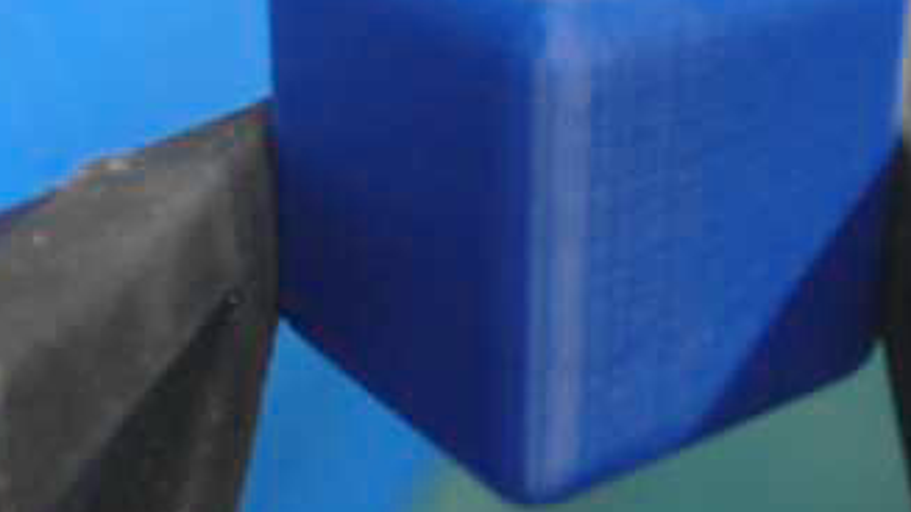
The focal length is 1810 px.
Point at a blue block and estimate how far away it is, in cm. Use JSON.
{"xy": [586, 87], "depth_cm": 11.4}
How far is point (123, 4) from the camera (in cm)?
57.1
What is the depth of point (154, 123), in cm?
58.5
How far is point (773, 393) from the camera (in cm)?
13.5
